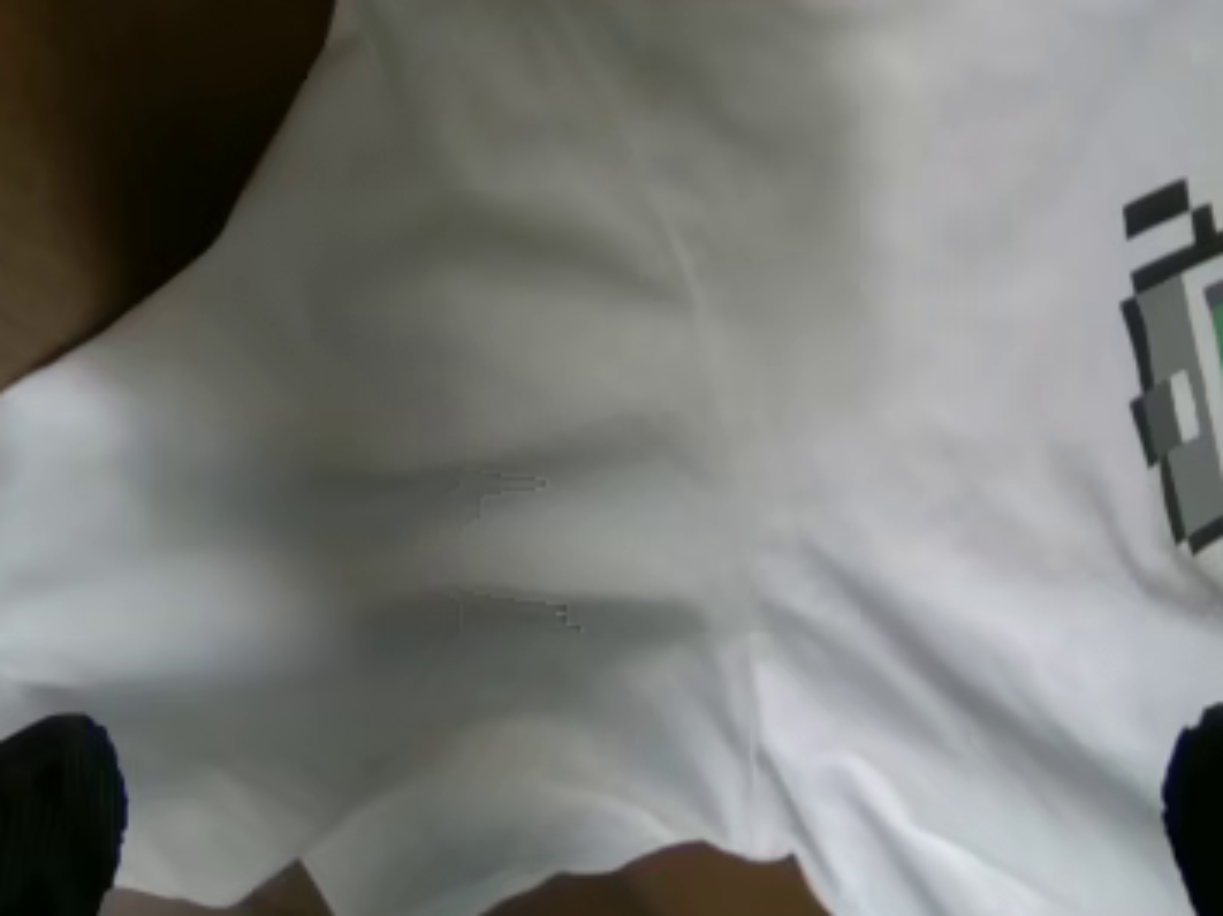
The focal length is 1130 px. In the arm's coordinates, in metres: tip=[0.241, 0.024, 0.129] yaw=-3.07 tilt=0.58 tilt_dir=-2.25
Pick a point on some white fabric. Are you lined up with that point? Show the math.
White fabric: at (575, 530)
Where the gripper would land: (356, 508)
Gap right in the picture ≈ 0.046 m
Gap up in the picture ≈ -0.007 m
Picture right, in the arm's axes = (cos(yaw), sin(yaw)) = (cos(-3.07), sin(-3.07)) = (-0.997, -0.072)
Picture up, in the arm's axes = (-sin(yaw), cos(yaw)) = (0.072, -0.997)
Move = gap right * picture right + gap up * picture up = 0.046 * (-0.997, -0.072) + (-0.007) * (0.072, -0.997) = (-0.046, 0.004) m
Goal = tip + move = (0.241, 0.024) + (-0.046, 0.004) = (0.195, 0.028) m
Length of the move = sqrt((-0.046)^2 + 0.004^2) = 0.046 m
Lined up (within 0.02 m)? 0.046 >= 0.02, so no
